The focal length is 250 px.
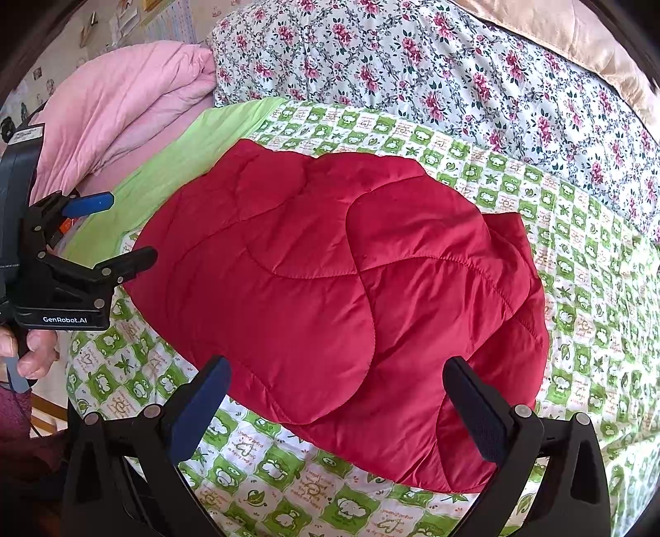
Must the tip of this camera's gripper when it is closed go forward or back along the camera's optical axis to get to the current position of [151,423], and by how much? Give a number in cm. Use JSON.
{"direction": "back", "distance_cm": 7.3}

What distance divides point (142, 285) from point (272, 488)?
0.868 feet

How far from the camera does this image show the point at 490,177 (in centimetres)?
37.4

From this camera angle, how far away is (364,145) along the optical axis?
1.471ft

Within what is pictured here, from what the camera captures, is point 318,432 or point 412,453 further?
point 318,432

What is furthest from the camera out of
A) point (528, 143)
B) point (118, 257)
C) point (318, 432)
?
point (528, 143)

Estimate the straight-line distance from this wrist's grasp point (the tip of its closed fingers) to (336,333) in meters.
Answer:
0.04

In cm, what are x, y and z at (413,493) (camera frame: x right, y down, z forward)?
(6.9, 18.4, 15.7)

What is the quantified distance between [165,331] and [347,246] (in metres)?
0.20

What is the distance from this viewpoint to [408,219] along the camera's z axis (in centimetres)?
21.9

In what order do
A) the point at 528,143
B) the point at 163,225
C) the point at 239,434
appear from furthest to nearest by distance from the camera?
the point at 528,143
the point at 163,225
the point at 239,434

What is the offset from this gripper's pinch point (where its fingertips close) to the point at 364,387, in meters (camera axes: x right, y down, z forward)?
(0.019, 0.035, 0.035)

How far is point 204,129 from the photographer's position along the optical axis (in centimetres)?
57.4

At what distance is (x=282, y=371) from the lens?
16.9 centimetres

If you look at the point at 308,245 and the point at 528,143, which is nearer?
the point at 308,245

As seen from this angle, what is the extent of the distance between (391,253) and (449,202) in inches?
4.33

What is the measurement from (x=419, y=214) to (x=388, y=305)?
10.0 cm

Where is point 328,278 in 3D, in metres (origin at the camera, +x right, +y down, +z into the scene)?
(-0.005, -0.004, 0.190)

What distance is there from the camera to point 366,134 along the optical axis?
0.46 metres

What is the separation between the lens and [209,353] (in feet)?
0.62

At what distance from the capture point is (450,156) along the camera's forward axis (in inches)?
16.14

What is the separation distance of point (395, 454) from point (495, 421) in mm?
104

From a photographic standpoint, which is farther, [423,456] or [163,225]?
[163,225]

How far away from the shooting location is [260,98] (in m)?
0.55

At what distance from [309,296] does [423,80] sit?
18.65 inches

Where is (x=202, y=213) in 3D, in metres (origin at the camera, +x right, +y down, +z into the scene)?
(-0.147, -0.077, 0.248)

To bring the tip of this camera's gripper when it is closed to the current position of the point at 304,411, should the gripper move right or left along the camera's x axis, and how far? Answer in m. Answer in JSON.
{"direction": "left", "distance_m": 0.023}
